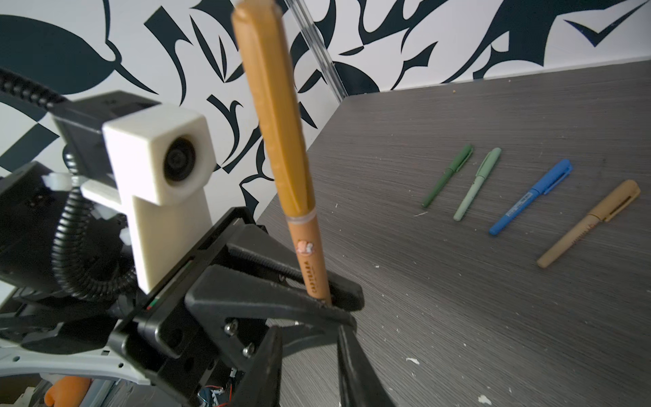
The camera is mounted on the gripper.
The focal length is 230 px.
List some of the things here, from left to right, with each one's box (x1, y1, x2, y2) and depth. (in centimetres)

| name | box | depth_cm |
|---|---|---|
| tan pen | [232, 0, 331, 304] | 5.4 |
| dark green pen | [422, 144, 474, 208] | 40.8 |
| light green pen | [453, 148, 501, 221] | 37.4 |
| blue pen | [489, 159, 573, 235] | 31.2 |

